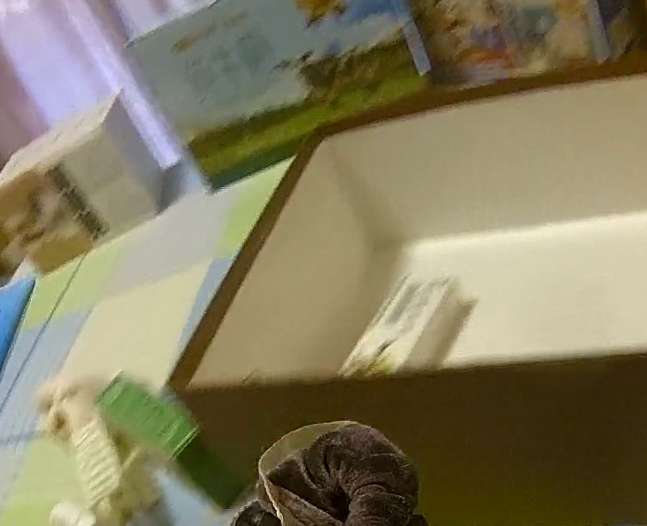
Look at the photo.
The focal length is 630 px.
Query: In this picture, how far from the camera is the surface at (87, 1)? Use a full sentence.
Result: Relative to the camera, the surface at (87, 1) sits at a depth of 1494 mm.
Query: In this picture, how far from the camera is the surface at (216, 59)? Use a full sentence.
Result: Relative to the camera, the surface at (216, 59) sits at a depth of 644 mm.
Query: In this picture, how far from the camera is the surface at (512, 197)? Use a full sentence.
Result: Relative to the camera, the surface at (512, 197) sits at a depth of 439 mm.
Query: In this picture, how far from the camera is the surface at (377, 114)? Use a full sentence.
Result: Relative to the camera, the surface at (377, 114) sits at a depth of 432 mm.
